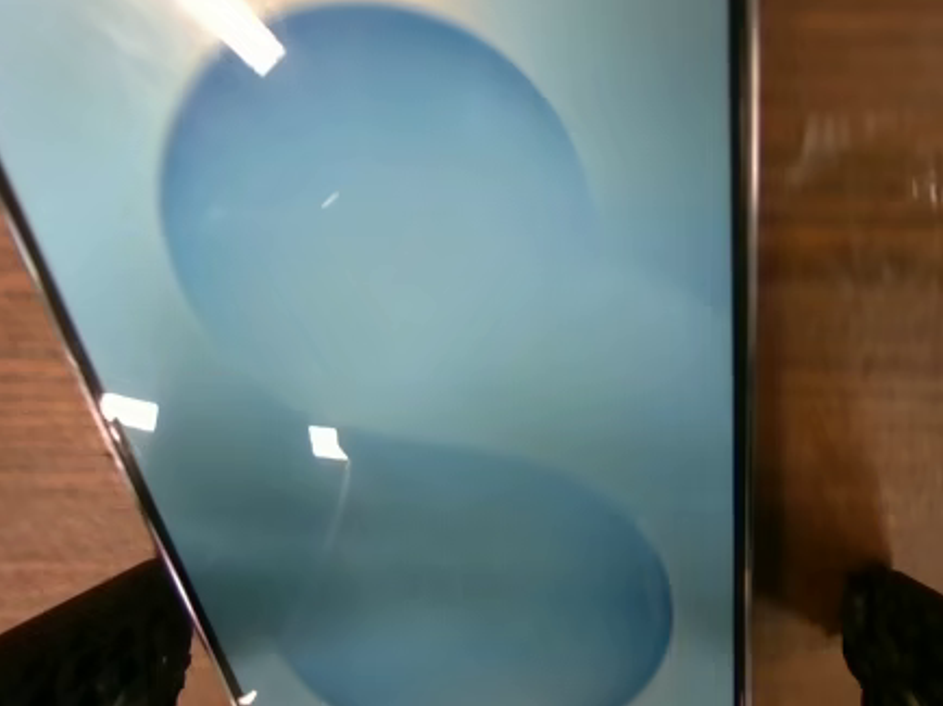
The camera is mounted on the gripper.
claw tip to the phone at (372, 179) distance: 5.8 cm.
